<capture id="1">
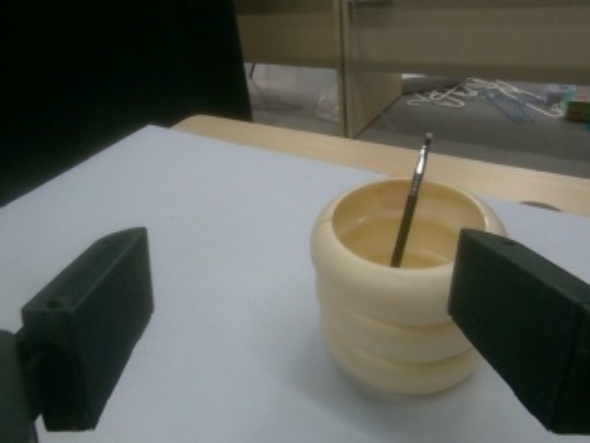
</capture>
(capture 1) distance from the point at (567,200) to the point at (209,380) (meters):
0.37
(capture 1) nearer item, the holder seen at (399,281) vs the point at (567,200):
holder seen at (399,281)
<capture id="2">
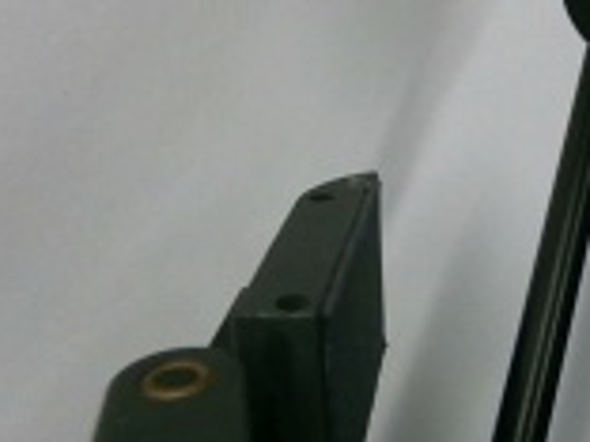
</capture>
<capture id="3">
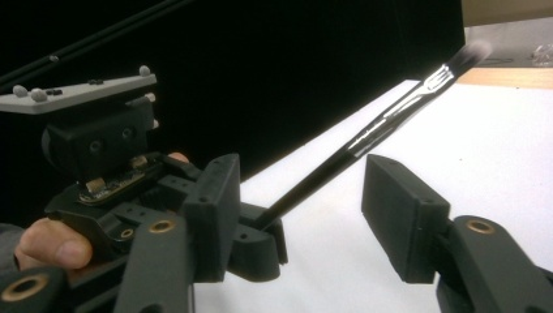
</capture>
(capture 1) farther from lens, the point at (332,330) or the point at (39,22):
point at (39,22)
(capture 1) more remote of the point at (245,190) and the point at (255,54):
point at (255,54)
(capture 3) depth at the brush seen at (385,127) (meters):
0.08
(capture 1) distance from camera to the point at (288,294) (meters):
0.32
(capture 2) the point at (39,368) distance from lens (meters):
0.14
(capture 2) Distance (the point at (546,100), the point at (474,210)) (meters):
0.03
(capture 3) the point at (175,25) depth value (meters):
0.94
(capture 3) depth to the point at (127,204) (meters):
0.15
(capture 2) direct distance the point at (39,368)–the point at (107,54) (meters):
0.06
